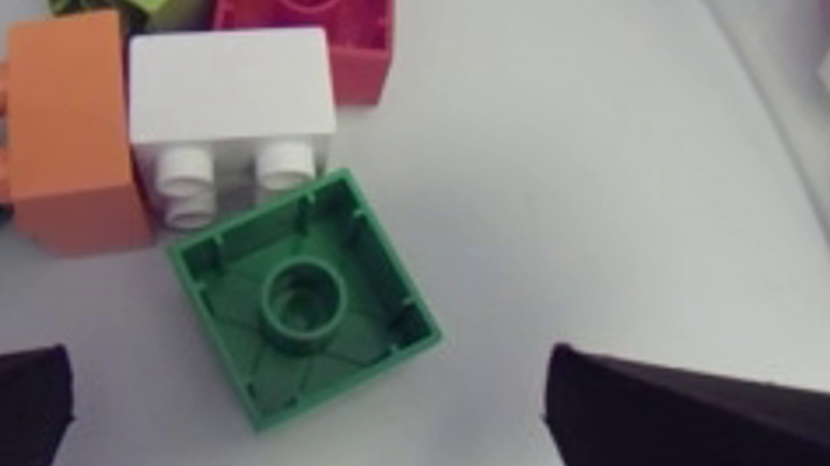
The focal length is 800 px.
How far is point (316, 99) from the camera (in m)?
0.12
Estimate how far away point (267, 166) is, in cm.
12.0
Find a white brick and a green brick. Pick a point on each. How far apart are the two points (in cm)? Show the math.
White brick: at (229, 85), depth ≈ 12.2 cm
Green brick: at (292, 275), depth ≈ 12.3 cm
Gap across the image ≈ 3.1 cm
Depth gap = 12.3 - 12.2 = 0.1 cm
Straight-line distance = sqrt(gap across the image^2 + depth gap^2) = sqrt(3.1^2 + 0.1^2) = 3.1 cm
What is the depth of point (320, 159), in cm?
12.7
